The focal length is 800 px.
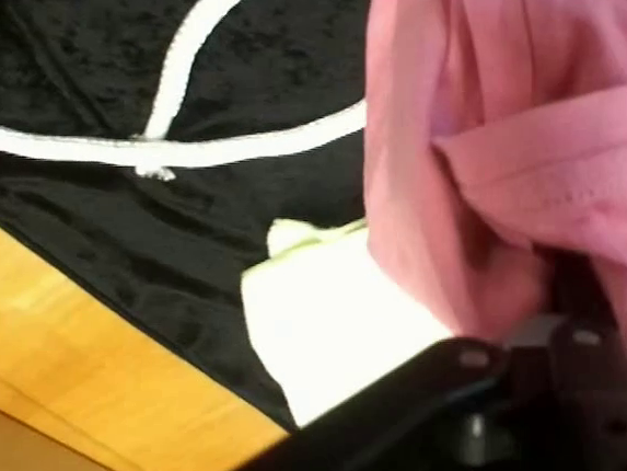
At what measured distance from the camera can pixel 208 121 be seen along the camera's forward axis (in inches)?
19.00

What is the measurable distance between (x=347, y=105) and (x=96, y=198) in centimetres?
16.9

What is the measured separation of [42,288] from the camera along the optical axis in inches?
22.88

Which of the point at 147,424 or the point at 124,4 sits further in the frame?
the point at 147,424

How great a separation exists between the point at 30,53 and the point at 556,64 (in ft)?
1.278

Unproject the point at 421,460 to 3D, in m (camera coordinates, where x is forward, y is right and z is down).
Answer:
(0.107, 0.015, 0.030)

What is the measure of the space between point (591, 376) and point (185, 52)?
383 millimetres

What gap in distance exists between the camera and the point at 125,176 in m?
0.510

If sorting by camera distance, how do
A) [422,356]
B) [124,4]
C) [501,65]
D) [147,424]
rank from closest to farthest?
[422,356] → [501,65] → [124,4] → [147,424]

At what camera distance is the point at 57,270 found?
1.857 feet

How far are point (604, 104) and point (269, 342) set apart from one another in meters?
0.428

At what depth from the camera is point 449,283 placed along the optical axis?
0.507 feet

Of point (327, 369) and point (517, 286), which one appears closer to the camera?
point (517, 286)

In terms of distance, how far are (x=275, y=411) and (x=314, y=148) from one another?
23.0cm

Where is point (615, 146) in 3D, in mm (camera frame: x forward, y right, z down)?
(138, 54, -16)

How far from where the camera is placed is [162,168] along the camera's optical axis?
1.644 feet

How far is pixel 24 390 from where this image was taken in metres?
0.644

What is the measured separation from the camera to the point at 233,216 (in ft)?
1.704

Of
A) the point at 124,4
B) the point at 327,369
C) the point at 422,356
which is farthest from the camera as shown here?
the point at 327,369

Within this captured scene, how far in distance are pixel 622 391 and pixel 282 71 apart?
1.232 ft

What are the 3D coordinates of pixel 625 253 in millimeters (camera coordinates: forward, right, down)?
(139, 56, 4)

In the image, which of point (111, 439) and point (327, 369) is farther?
point (111, 439)

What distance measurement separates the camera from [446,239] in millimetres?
154
